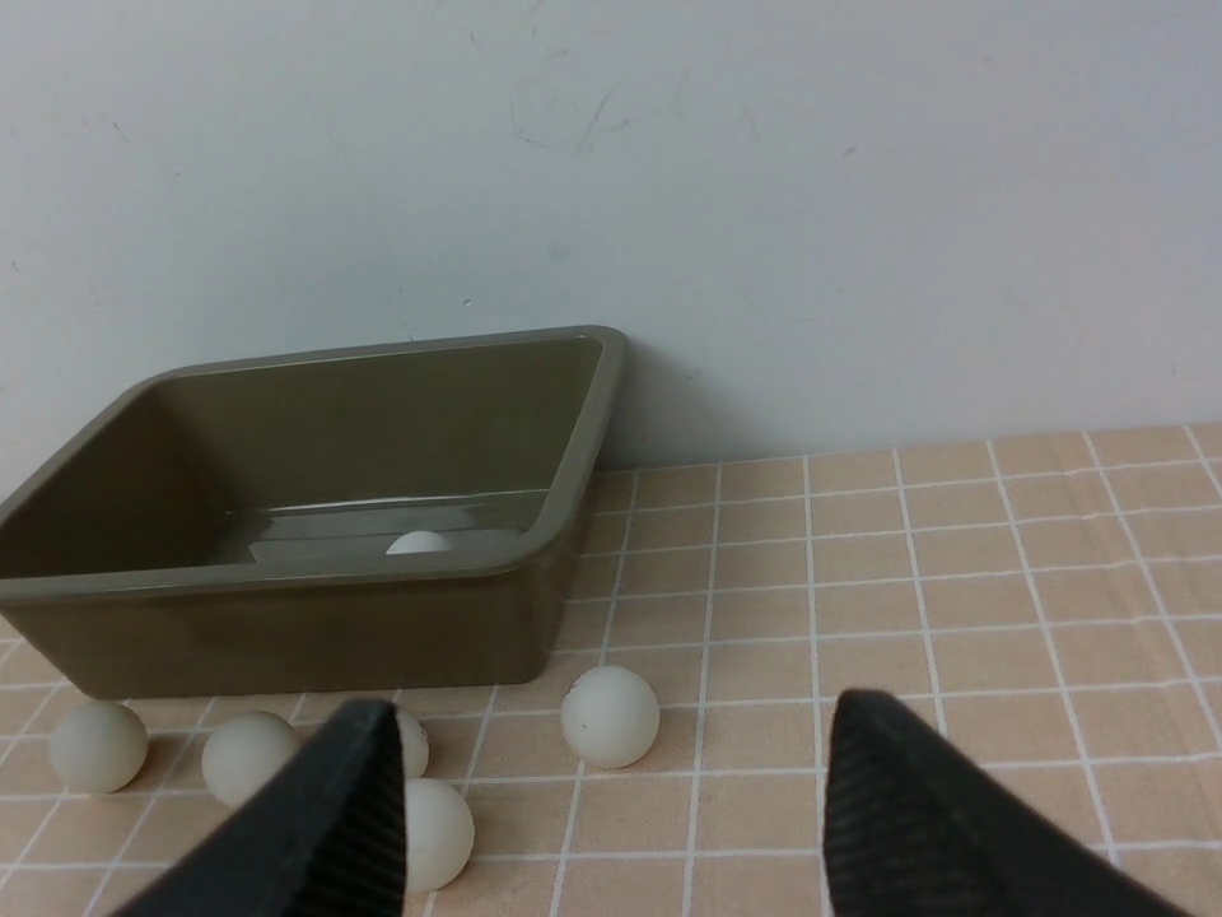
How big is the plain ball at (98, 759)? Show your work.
Real size ≈ 3.9 cm
Edge pixels: (98, 701), (98, 792)
Size in pixels = 792 - 701 = 91 px
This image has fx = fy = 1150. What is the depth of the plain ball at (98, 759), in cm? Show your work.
Distance = focal length · real size / size in pixels = 1150 · 3.9 / 91 = 49.3 cm
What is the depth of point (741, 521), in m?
0.61
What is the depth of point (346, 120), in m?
0.60
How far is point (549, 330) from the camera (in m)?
0.64
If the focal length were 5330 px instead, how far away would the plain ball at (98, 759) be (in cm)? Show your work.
Distance = focal length · real size / size in pixels = 5330 · 3.9 / 91 = 228.4 cm
